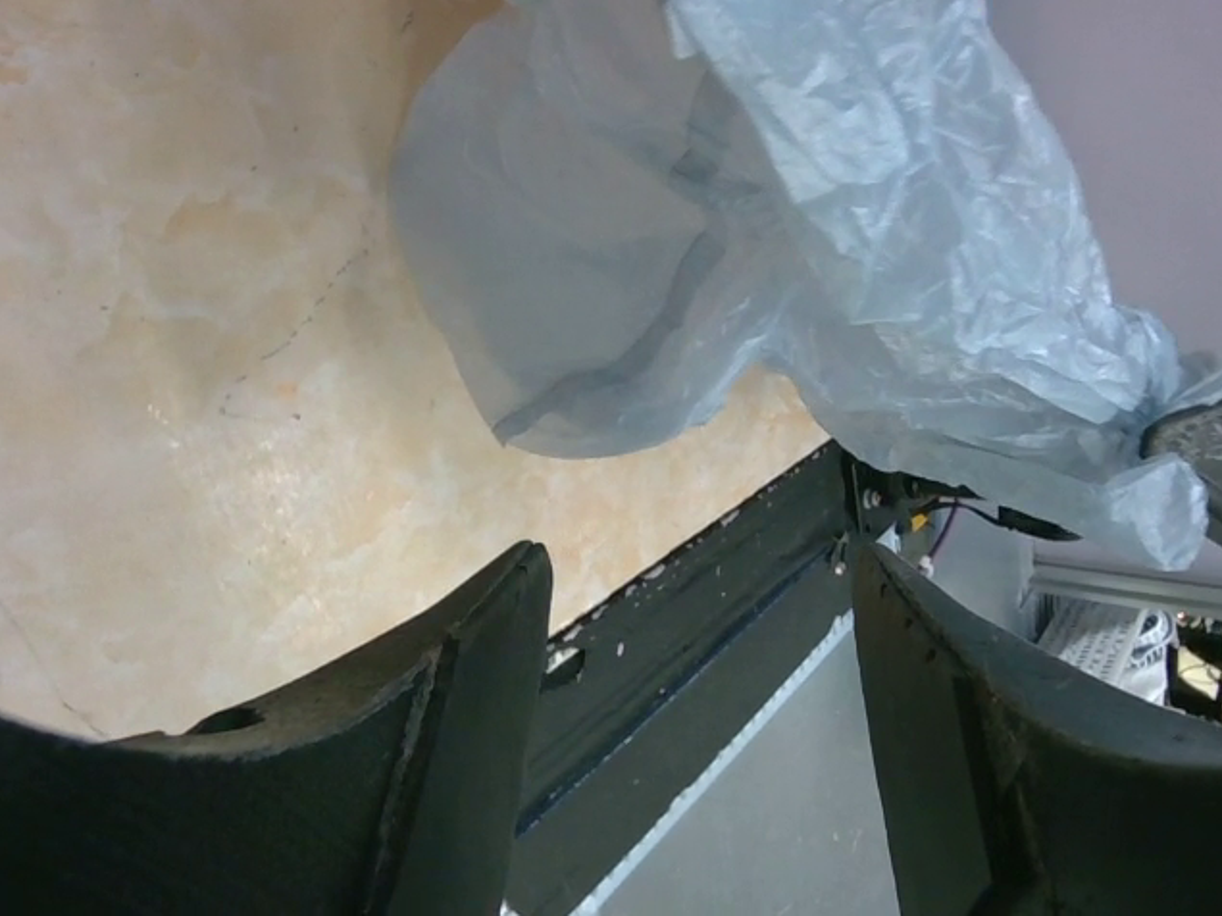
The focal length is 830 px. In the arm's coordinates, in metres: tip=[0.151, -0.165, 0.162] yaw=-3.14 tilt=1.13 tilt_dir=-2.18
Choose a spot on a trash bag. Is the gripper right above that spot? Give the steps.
Trash bag: pixel (851, 208)
Going straight down, the gripper lands at: (288, 505)
Gap right in the picture ~ 0.035 m
Gap up in the picture ~ 0.068 m
Picture right, in the arm's axes = (cos(yaw), sin(yaw)) = (cos(-3.14), sin(-3.14)) = (-1.000, -0.002)
Picture up, in the arm's axes = (-sin(yaw), cos(yaw)) = (0.002, -1.000)
Move = gap right * picture right + gap up * picture up = 0.035 * (-1.000, -0.002) + 0.068 * (0.002, -1.000) = (-0.035, -0.068) m
Target = tip + move = (0.151, -0.165) + (-0.035, -0.068) = (0.116, -0.233) m
Length of the move = sqrt((-0.035)**2 + (-0.068)**2) = 0.076 m
Lined up (within 0.02 m)? 0.076 >= 0.02, so no
